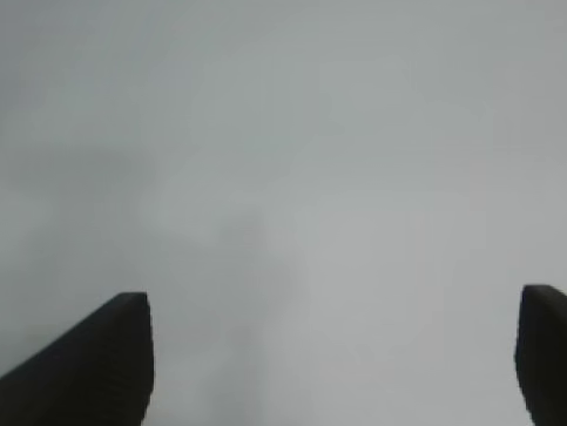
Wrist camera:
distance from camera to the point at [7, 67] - 0.47 m.
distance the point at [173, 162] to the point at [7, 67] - 0.16 m.
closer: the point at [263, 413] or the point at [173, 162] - The point at [263, 413].
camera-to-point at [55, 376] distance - 0.09 m.
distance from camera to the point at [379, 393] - 0.34 m.
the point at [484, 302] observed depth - 0.37 m.
